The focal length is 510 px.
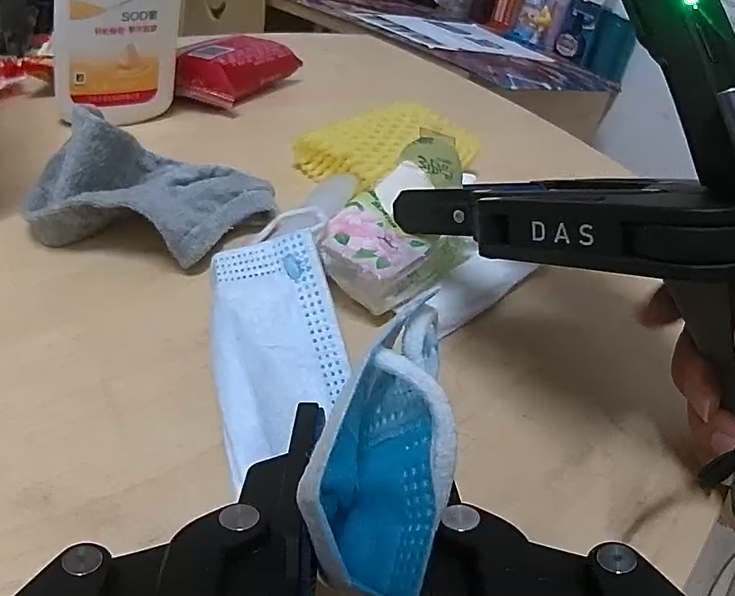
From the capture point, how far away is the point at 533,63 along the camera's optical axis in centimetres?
76.1

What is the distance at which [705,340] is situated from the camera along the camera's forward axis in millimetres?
136

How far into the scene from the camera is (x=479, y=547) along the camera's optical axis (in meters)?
0.073

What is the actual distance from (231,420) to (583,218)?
0.114 metres

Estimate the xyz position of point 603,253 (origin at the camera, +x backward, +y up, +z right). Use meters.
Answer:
(-0.127, 0.012, 0.063)

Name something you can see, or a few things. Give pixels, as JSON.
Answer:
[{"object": "folded blue face mask", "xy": [384, 456]}]

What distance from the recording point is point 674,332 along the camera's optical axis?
9.76 inches

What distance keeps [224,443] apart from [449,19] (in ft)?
3.331

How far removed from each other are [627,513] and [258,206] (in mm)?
195

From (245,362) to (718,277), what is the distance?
0.132 m

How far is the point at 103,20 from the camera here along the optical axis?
0.233 meters

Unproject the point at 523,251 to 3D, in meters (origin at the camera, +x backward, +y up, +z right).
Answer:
(-0.145, 0.013, 0.046)

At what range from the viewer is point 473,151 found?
31.0 centimetres

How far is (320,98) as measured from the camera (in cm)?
38.7

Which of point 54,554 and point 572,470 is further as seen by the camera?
point 572,470

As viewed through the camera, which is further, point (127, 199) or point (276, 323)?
point (127, 199)

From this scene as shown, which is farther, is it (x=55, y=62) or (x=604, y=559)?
(x=55, y=62)

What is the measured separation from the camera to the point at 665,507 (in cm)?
15.7
